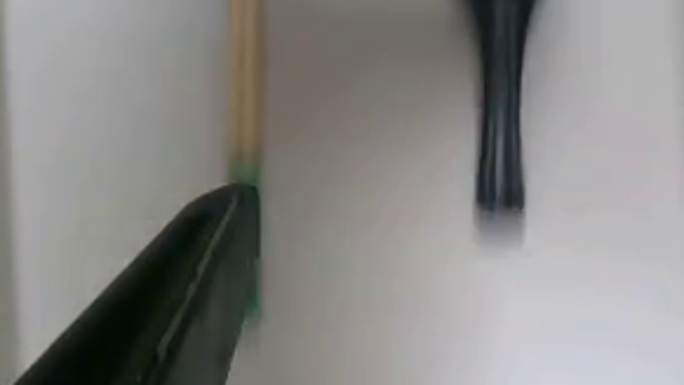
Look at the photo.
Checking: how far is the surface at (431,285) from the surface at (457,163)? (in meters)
About 0.057 m apart.
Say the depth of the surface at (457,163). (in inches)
Approximately 13.7 in.
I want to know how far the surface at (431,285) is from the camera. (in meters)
About 0.345 m.
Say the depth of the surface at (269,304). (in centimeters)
Roughly 35.6 cm from the viewpoint.
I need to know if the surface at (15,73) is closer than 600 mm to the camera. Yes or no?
yes
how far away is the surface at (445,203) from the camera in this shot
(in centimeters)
Somewhere near 34.6 cm.
